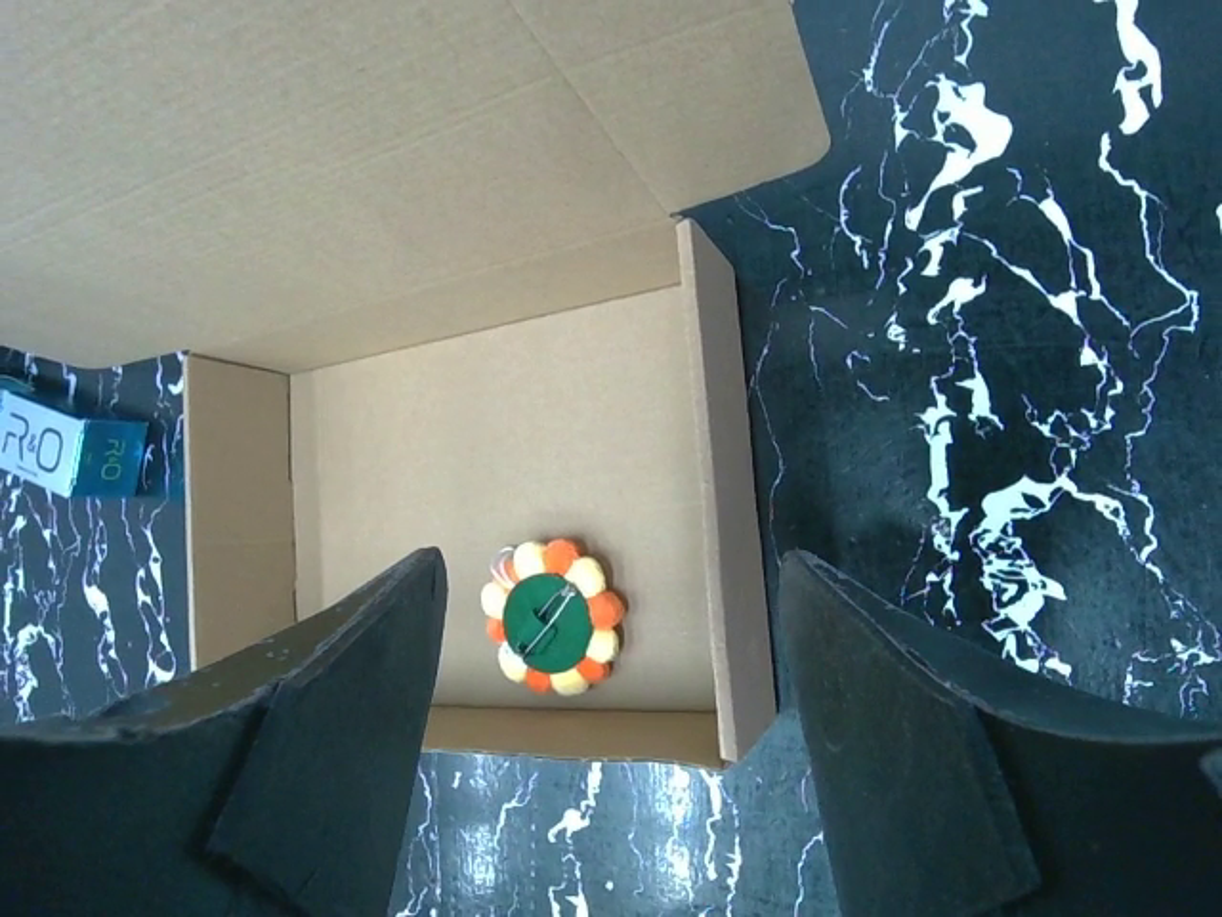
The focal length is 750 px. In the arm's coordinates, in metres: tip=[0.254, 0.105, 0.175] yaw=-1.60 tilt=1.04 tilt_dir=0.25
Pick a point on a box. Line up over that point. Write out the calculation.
Box: pixel (79, 457)
Spot straight below the gripper: (794, 554)
Error right in the image ≈ -0.401 m
Error up in the image ≈ 0.058 m
Image right, in the arm's axes = (cos(yaw), sin(yaw)) = (cos(-1.60), sin(-1.60)) = (-0.029, -1.000)
Image up, in the arm's axes = (-sin(yaw), cos(yaw)) = (1.000, -0.029)
Move = error right × image right + error up × image up = -0.401 × (-0.029, -1.000) + 0.058 × (1.000, -0.029) = (0.070, 0.399) m
Goal = tip + move = (0.254, 0.105) + (0.070, 0.399) = (0.324, 0.504) m
Distance to move = √(0.070² + 0.399²) = 0.405 m
Already lined up (within 0.02 m)? 0.405 ≥ 0.02, so no
